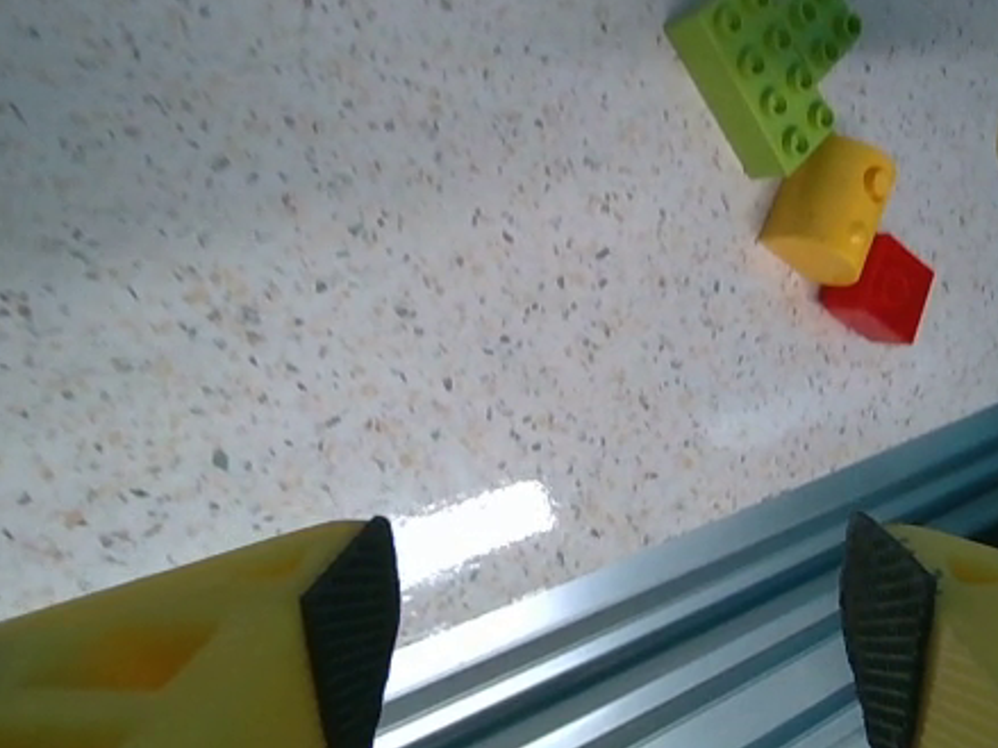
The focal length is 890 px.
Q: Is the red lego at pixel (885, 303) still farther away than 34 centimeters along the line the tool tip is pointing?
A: Nope
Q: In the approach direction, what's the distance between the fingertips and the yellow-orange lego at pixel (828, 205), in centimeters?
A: 21.2
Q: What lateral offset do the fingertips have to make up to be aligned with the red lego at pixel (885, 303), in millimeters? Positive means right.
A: +96
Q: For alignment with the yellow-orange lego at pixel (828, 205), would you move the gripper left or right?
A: right
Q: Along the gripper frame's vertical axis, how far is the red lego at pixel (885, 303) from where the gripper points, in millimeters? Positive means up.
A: -93
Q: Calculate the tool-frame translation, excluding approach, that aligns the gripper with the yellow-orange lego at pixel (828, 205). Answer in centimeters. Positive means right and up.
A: [+7.0, -5.4]
